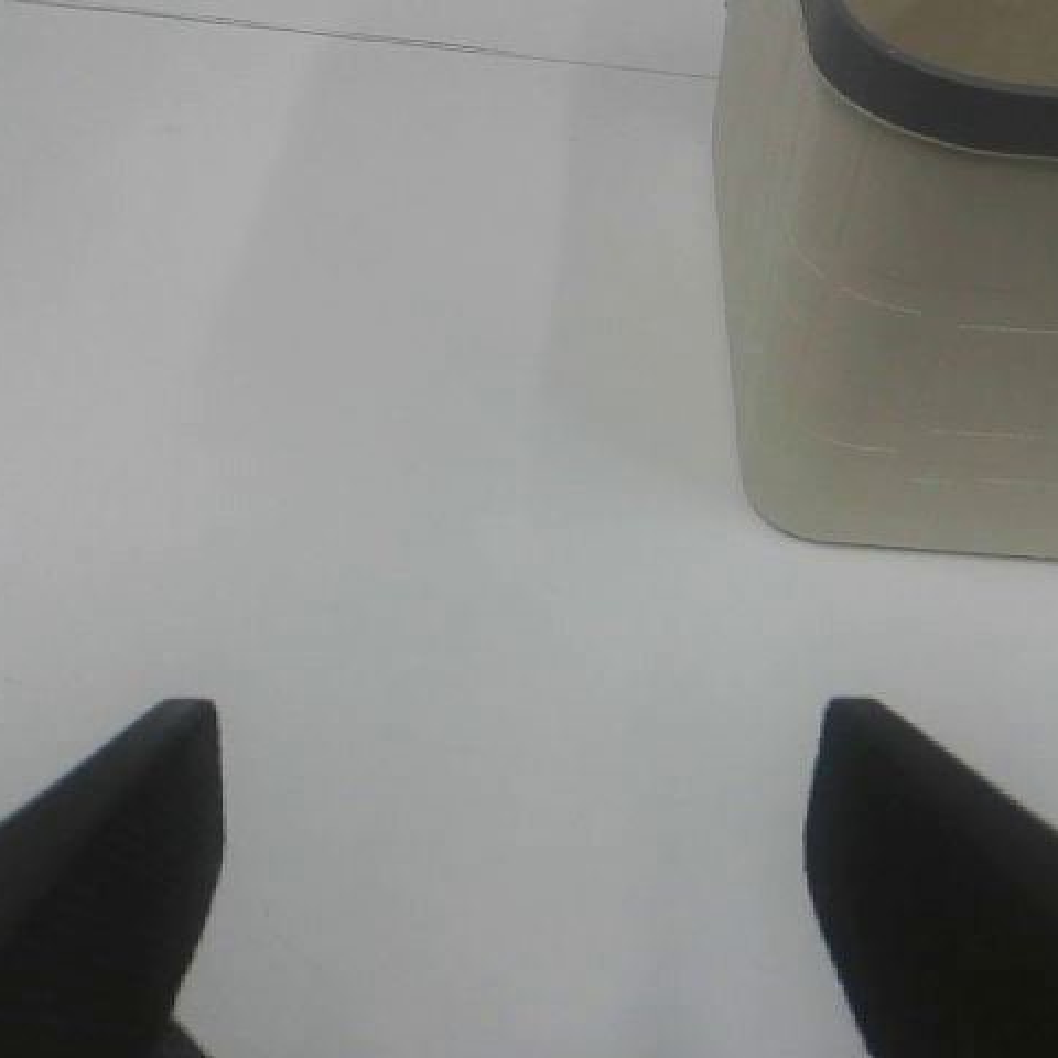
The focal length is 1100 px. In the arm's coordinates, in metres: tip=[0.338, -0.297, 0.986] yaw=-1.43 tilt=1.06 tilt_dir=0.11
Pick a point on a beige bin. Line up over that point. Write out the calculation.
Beige bin: pixel (957, 331)
Where the gripper would land: below the picture
Gap right in the picture ~ 0.143 m
Gap up in the picture ~ 0.198 m
Picture right, in the arm's axes = (cos(yaw), sin(yaw)) = (cos(-1.43), sin(-1.43)) = (0.140, -0.990)
Picture up, in the arm's axes = (-sin(yaw), cos(yaw)) = (0.990, 0.140)
Move = gap right * picture right + gap up * picture up = 0.143 * (0.140, -0.990) + 0.198 * (0.990, 0.140) = (0.216, -0.114) m
New position = tip + move = (0.338, -0.297) + (0.216, -0.114) = (0.554, -0.411) m
Distance to move = sqrt(0.216**2 + (-0.114)**2) = 0.244 m
Lined up already (within 0.02 m)? 0.244 >= 0.02, so no
